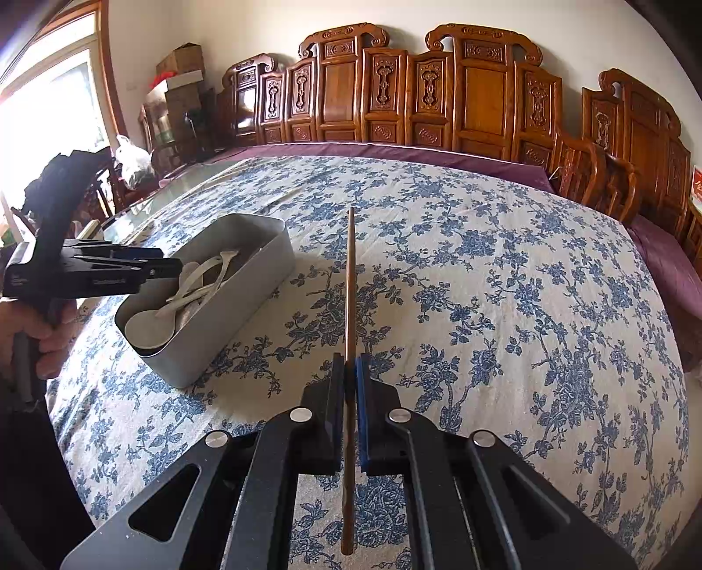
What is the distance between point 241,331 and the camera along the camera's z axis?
25.2cm

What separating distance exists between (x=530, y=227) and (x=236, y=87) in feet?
6.349

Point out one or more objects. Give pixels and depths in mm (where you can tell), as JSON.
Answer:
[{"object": "brown wooden chopstick", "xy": [349, 280], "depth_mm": 156}, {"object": "tray", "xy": [246, 297], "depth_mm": 250}, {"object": "glass-topped strip", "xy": [145, 206]}]

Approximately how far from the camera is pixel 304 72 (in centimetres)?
109.1

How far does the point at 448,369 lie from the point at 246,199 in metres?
0.479

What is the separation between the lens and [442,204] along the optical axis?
0.399 metres

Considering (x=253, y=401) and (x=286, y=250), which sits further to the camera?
(x=286, y=250)

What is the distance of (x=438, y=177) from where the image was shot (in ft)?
1.583

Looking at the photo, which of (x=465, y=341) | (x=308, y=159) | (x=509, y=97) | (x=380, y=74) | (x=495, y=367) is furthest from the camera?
(x=380, y=74)

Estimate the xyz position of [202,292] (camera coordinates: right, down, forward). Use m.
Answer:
(-0.162, -0.004, 0.267)

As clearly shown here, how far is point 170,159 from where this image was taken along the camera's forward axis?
1341 mm

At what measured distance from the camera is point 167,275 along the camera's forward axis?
21.1 cm

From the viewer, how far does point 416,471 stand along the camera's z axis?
0.056 m

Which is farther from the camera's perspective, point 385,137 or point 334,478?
point 385,137

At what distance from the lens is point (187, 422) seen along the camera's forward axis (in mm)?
184

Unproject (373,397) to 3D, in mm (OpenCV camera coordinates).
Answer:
(8, 35, 88)

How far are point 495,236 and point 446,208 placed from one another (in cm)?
9.6

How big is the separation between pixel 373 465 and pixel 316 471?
0.054 ft
